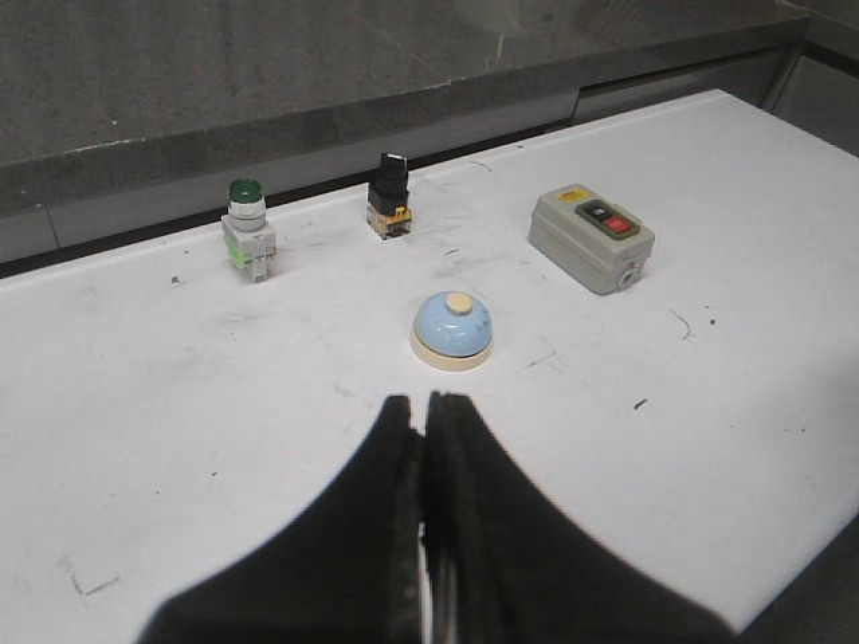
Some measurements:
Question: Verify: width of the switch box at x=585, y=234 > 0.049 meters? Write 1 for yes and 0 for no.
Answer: 1

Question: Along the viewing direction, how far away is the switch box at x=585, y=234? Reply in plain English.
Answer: In camera coordinates, the switch box at x=585, y=234 has a depth of 0.557 meters.

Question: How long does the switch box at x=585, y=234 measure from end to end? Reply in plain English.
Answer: Lengthwise, the switch box at x=585, y=234 comes in at around 0.112 meters.

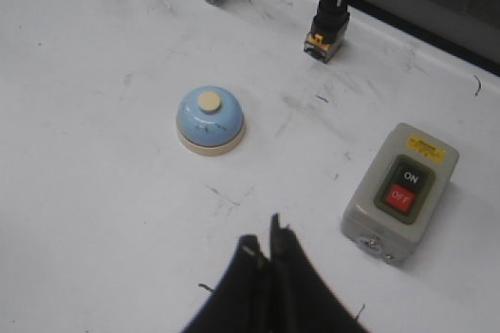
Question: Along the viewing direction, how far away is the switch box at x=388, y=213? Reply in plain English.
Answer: In camera coordinates, the switch box at x=388, y=213 has a depth of 0.344 meters.

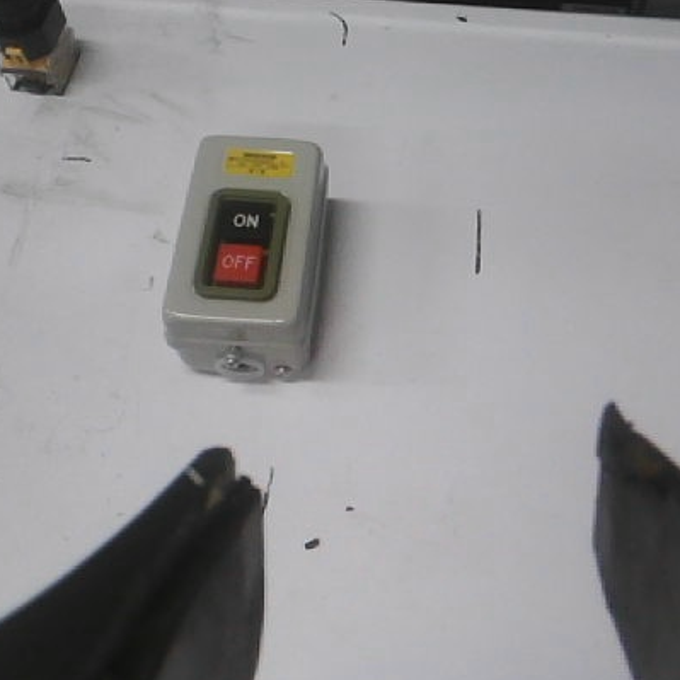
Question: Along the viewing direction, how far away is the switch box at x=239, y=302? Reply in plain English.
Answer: In camera coordinates, the switch box at x=239, y=302 has a depth of 0.331 meters.

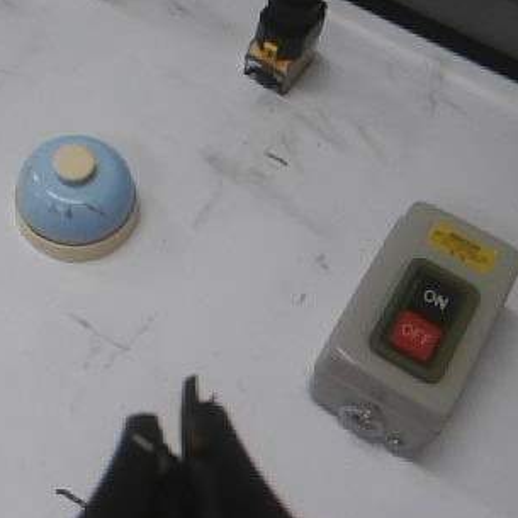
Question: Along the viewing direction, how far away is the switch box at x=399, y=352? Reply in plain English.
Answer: In camera coordinates, the switch box at x=399, y=352 has a depth of 0.346 meters.

